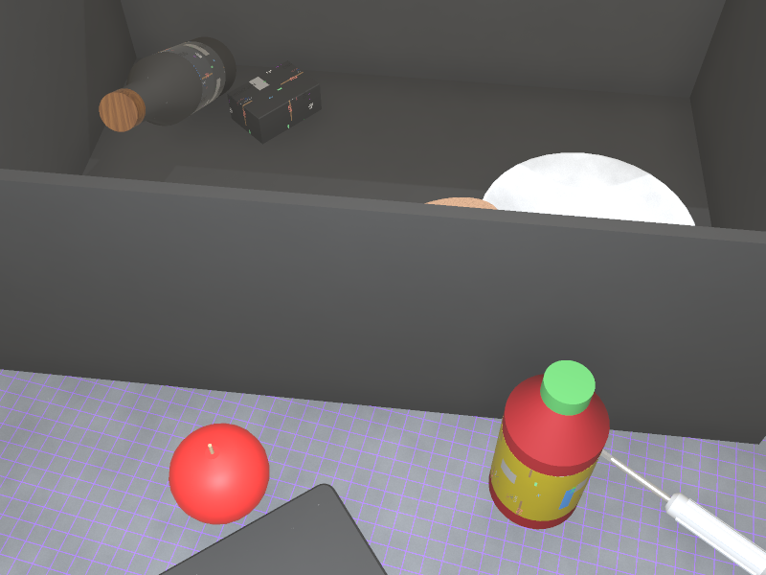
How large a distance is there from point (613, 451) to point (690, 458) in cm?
5.6

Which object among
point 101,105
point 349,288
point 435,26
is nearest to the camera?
point 349,288

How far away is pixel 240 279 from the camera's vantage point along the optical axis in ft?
1.740

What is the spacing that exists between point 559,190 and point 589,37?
166mm

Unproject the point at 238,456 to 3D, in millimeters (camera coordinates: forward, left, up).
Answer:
(550, 95, -111)

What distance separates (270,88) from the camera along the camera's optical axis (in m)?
0.813

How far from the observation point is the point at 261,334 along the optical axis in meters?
0.579

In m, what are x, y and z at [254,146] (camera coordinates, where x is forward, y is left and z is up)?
(0.812, 0.125, 0.137)

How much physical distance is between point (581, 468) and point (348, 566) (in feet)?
0.553

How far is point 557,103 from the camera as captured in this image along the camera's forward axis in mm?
850

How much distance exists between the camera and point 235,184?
78.0 centimetres

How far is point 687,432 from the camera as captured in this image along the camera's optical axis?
2.031 ft

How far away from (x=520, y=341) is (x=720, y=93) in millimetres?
366

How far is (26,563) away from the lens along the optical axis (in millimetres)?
567

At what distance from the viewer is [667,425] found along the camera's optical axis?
615 millimetres

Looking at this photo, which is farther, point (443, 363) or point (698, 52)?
point (698, 52)

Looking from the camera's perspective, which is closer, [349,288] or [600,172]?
[349,288]
